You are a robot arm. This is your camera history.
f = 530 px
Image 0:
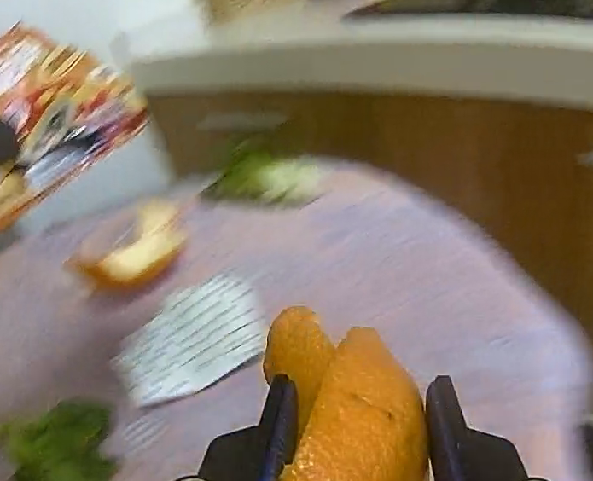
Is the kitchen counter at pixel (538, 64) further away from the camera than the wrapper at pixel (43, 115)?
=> yes
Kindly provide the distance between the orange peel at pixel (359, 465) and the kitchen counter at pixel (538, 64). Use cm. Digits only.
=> 37.0
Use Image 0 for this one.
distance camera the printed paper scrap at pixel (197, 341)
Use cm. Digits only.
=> 30.8
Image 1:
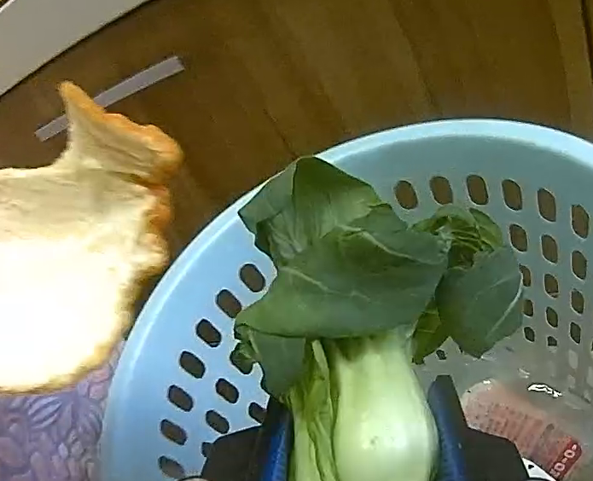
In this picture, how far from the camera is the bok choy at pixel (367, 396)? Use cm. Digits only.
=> 9.1
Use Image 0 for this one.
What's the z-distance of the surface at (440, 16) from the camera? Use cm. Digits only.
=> 47.8
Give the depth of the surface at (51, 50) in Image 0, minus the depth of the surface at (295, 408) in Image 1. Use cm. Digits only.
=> 12.1
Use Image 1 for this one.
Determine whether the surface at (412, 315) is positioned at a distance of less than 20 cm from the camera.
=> yes
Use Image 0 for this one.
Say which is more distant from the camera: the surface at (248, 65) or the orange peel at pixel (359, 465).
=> surface at (248, 65)
